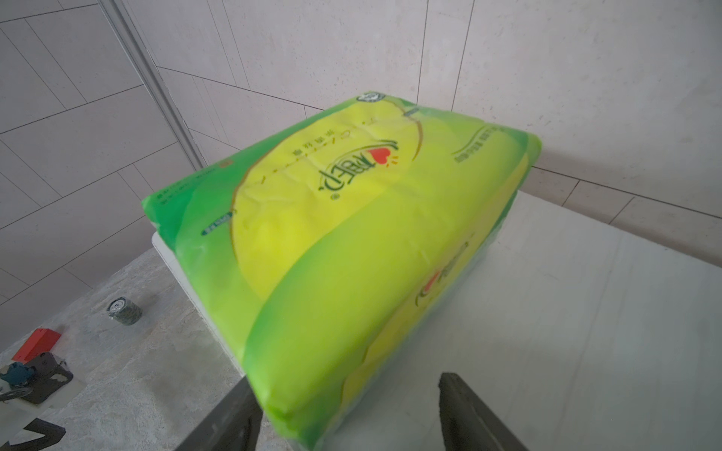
**the depth at the green tissue box located at [351, 235]? In centimetres, please. Roughly is fine.**
8 cm

**Is point [517, 312] nearer the camera than point [490, 56], or is it the reverse?**
Point [517, 312]

**Need depth of point [341, 209] from the camera. In centimetres, please. Roughly is fine.**
9 cm

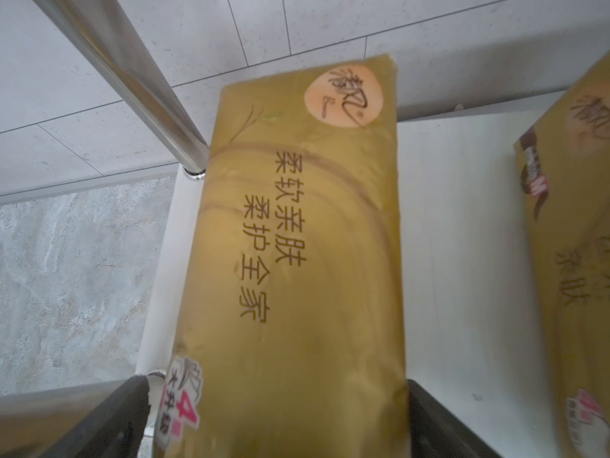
**the depth at the shiny shelf post located at [136, 79]? In centimetres, please. Roughly is fine.**
13 cm

**Is point [487, 393] nearer the camera than point [477, 79], or is it the reverse?**
Point [487, 393]

**Need depth of point [548, 57] from the camera. In centimetres, please. Roughly is fine.**
26 cm

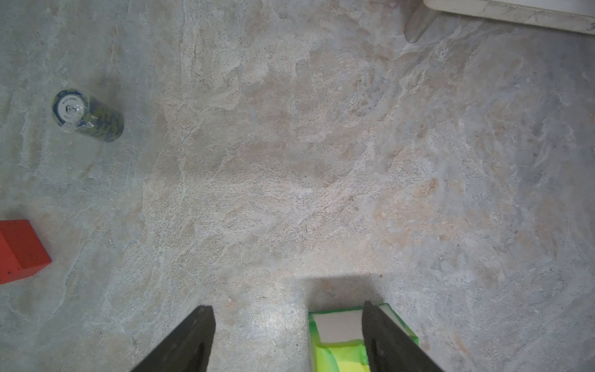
**the depth at point [62, 31]? In centimetres, please. Roughly is fine.**
25 cm

**Is the small can located at [86, 115] nearer the camera than point [459, 339], or is it the reverse?**
The small can located at [86, 115]

**Need depth of point [334, 188] from the camera. In centimetres, please. Roughly is fine.**
25 cm

